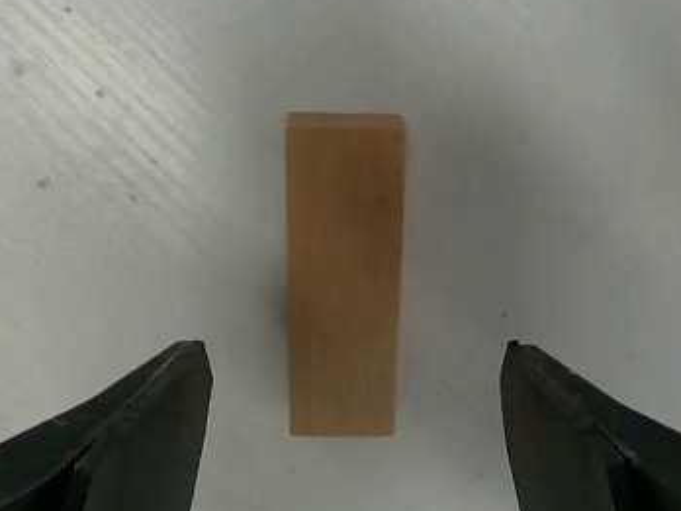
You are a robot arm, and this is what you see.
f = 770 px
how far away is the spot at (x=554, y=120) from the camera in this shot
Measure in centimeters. 16.7
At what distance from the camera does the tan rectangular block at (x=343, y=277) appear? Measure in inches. 6.8
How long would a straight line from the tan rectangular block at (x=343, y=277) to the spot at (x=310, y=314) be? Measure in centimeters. 1.2
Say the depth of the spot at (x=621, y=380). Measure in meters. 0.192
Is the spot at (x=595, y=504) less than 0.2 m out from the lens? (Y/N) Y
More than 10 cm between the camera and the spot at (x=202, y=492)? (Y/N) Y
